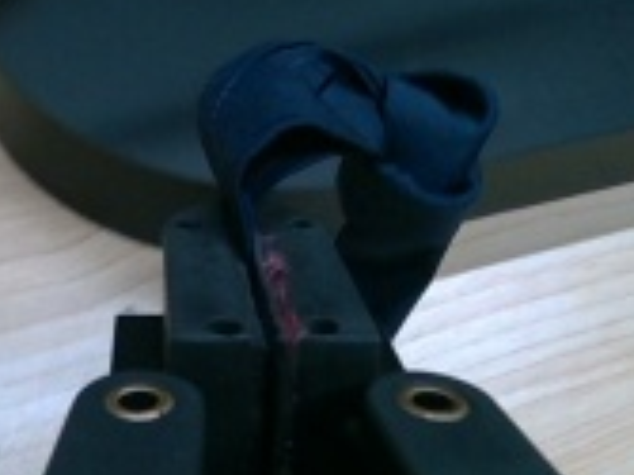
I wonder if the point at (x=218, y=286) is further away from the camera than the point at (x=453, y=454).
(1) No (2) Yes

2

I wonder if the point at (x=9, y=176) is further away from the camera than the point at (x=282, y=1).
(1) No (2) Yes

1

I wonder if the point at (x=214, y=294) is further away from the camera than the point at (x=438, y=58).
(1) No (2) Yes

1

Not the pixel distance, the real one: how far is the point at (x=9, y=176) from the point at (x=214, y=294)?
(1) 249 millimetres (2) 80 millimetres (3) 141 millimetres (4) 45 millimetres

3

